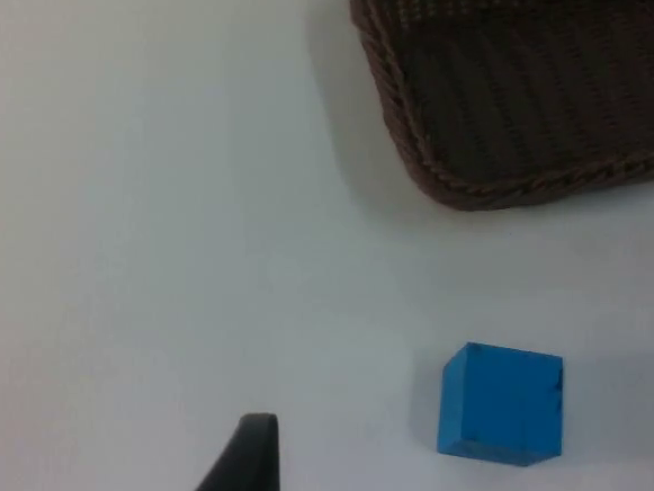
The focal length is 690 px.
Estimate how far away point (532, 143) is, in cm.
44.0
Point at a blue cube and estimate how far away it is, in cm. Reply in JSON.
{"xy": [502, 393], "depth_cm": 34.3}
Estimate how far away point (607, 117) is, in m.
0.451
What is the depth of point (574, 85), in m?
0.461
